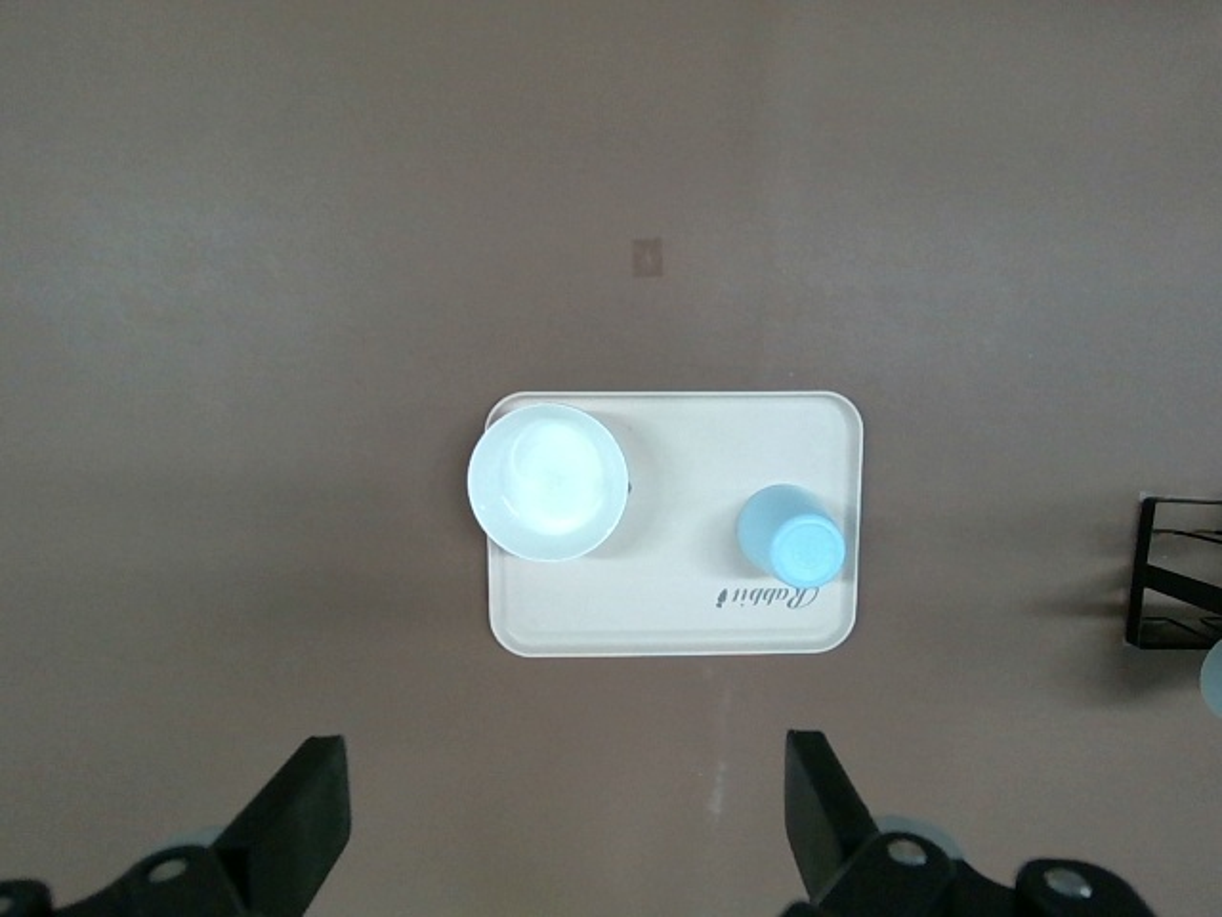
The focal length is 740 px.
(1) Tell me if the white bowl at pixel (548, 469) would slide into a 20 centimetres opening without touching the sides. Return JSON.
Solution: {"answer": true}
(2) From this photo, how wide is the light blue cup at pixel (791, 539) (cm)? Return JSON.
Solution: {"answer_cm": 6.4}
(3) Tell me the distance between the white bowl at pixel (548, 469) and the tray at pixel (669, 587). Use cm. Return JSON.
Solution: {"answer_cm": 14.3}
